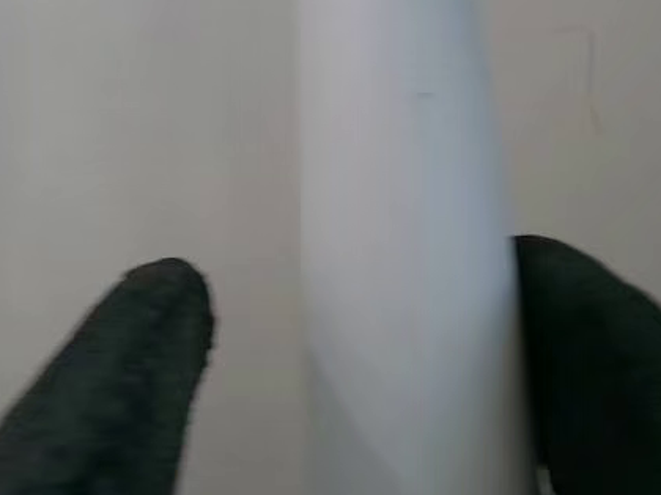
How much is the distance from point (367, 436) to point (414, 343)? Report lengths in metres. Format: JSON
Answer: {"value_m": 0.013}
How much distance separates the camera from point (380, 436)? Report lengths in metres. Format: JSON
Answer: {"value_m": 0.082}
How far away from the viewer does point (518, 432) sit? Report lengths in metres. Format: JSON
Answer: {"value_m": 0.086}
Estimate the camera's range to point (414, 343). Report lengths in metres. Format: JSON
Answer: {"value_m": 0.082}
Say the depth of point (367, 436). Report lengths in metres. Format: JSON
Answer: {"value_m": 0.083}
